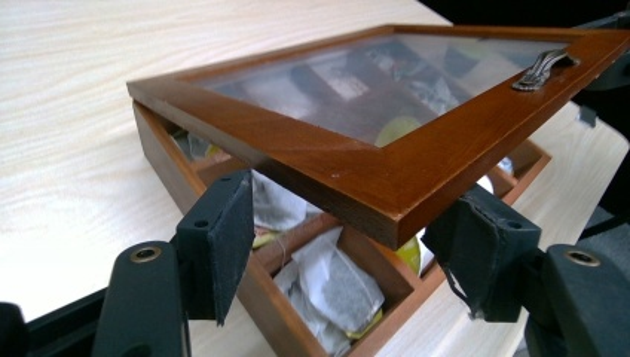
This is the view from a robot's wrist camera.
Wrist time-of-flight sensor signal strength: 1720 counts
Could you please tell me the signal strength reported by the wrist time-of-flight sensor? The reported signal strength is 1720 counts.
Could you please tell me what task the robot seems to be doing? Opening or closing a wooden box.
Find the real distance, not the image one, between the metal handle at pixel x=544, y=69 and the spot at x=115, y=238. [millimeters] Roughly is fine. 242 mm
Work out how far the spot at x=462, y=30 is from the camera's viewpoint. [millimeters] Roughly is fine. 286 mm
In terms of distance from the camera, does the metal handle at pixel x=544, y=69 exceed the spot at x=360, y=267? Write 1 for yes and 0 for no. 0
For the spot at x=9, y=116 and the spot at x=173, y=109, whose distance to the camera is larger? The spot at x=9, y=116
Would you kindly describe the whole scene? A brown wooden box with divided compartments sits on a pale wood-grain table, and its lid with a clear window and an ornate metal handle is partly raised. Inside the compartments are white pouches that look like tea bags, along with some yellow-green items. Black gripper fingers are visible at the left and right of the photo.
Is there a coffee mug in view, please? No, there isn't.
